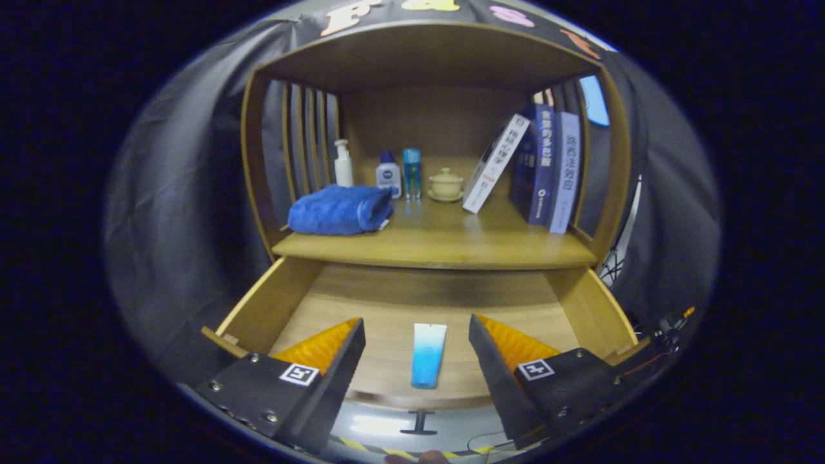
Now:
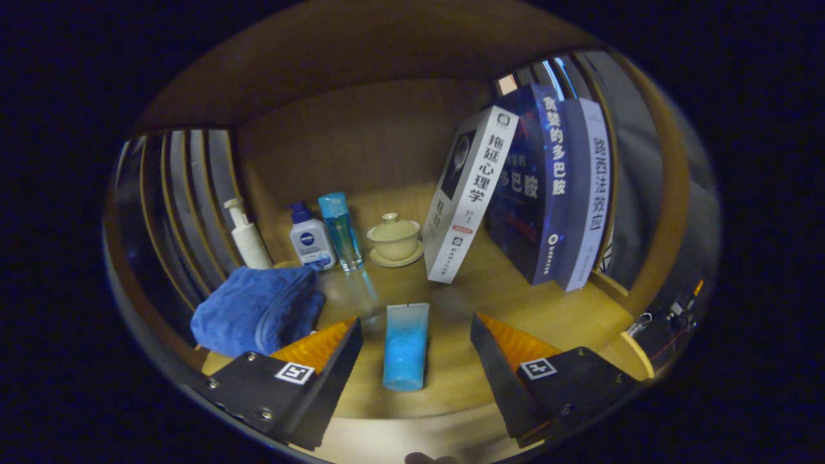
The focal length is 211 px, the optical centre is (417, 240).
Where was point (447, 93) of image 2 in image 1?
[497, 98]
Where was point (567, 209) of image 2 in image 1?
[552, 177]
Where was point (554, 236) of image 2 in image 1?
[542, 191]
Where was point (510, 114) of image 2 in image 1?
[525, 119]
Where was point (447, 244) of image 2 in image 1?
[478, 186]
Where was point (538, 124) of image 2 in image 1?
[536, 126]
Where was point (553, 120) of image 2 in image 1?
[546, 124]
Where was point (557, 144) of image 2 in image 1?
[546, 138]
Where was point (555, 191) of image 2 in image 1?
[543, 163]
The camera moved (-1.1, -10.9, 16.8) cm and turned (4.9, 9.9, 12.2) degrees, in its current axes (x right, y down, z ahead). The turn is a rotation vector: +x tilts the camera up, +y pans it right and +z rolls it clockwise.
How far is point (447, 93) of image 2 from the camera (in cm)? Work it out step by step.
Same point in image 1: (497, 98)
Lens distortion: too large to triangulate
Estimated depth ≈ 30.0 cm
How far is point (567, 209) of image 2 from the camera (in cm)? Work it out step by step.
Same point in image 1: (552, 177)
Lens distortion: too large to triangulate
Estimated depth ≈ 18.6 cm
